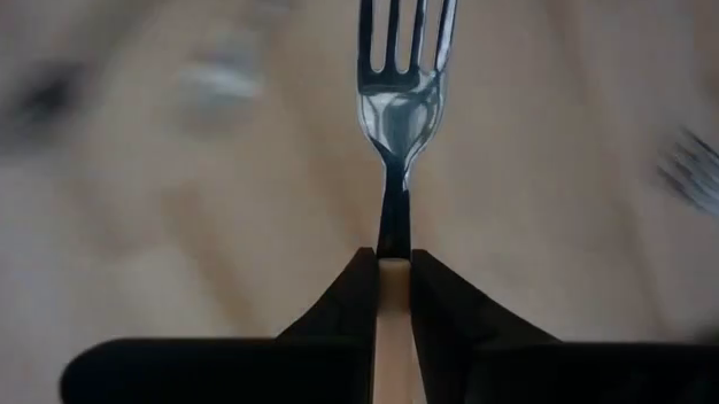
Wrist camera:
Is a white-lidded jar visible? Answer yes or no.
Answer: No
Find a fork and give the pixel. If it isn't there, say absent.
Answer: [400, 98]
